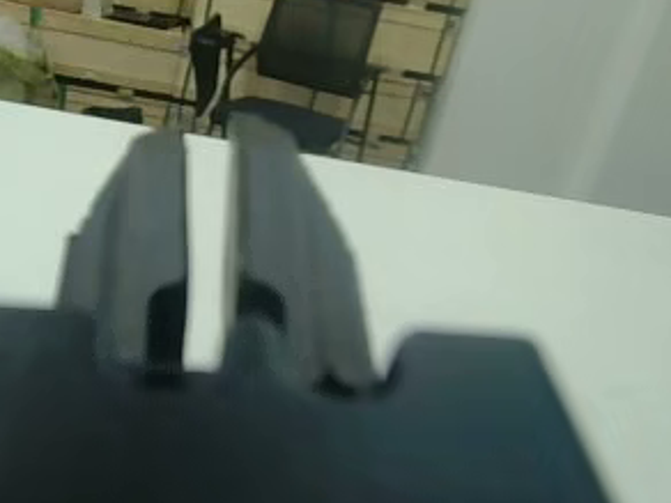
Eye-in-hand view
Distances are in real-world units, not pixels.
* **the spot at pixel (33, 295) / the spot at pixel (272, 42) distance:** 2.44 metres
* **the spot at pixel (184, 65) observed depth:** 2.96 metres
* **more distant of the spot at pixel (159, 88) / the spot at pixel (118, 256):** the spot at pixel (159, 88)
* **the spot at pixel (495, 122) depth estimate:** 2.77 metres
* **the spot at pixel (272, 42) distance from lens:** 2.61 metres
